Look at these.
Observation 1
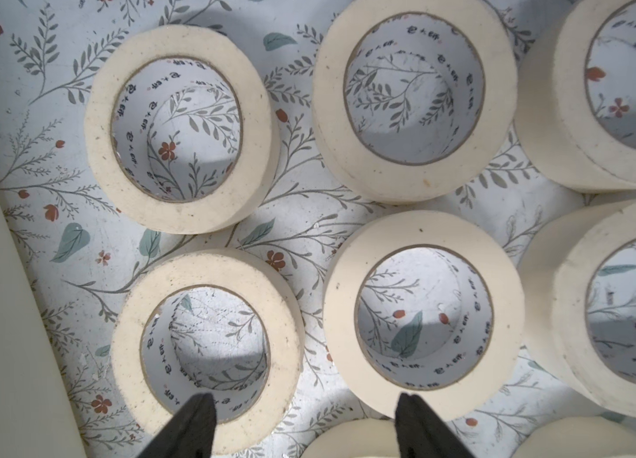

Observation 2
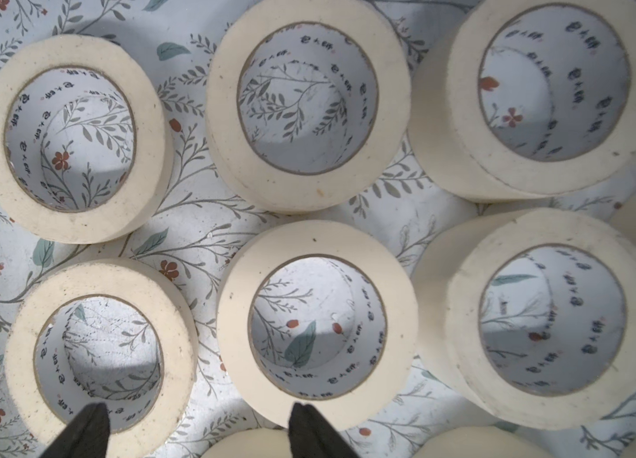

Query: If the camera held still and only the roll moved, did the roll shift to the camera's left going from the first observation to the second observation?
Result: yes
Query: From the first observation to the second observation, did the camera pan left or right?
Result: right
